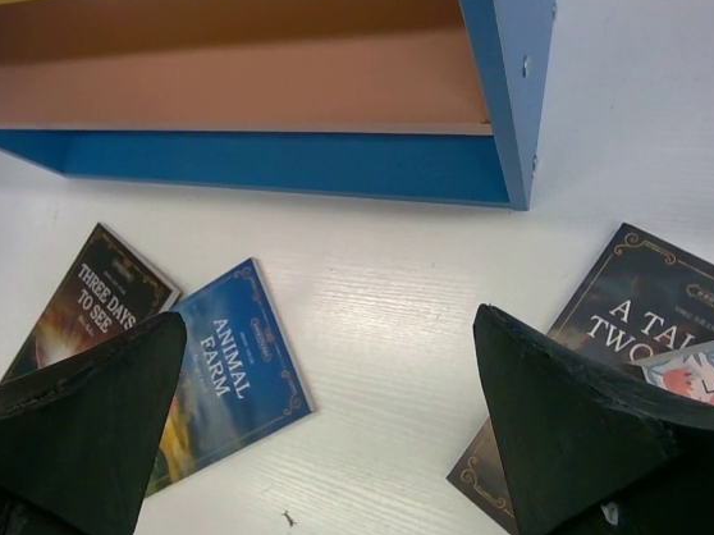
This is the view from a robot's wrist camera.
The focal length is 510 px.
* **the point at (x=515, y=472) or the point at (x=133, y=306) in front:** point at (x=515, y=472)
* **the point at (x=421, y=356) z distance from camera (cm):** 38.2
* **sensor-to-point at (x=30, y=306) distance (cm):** 54.2
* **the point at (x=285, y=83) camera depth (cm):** 30.2
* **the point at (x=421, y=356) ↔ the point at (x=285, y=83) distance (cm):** 21.5
